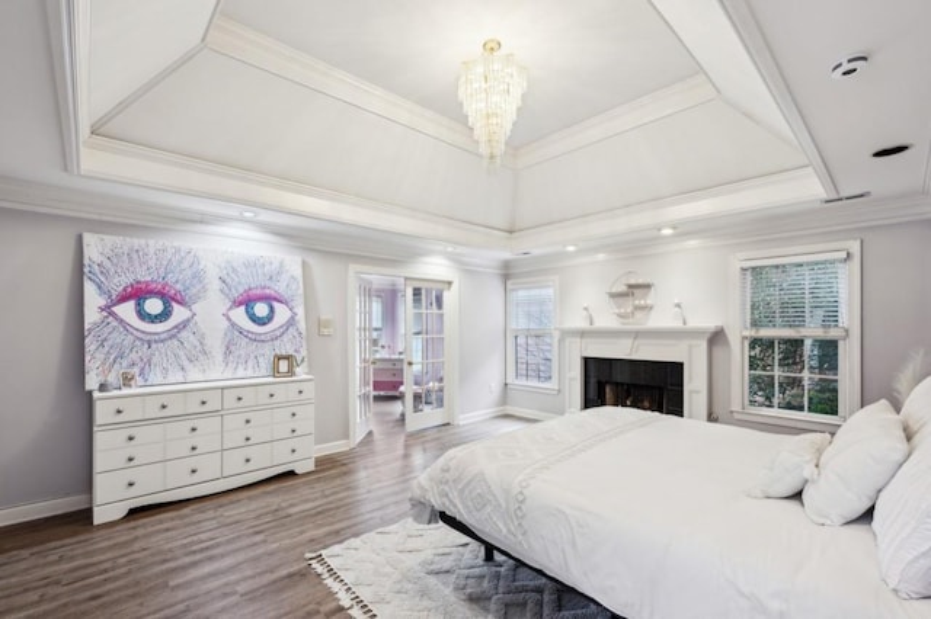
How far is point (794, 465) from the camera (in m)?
1.741
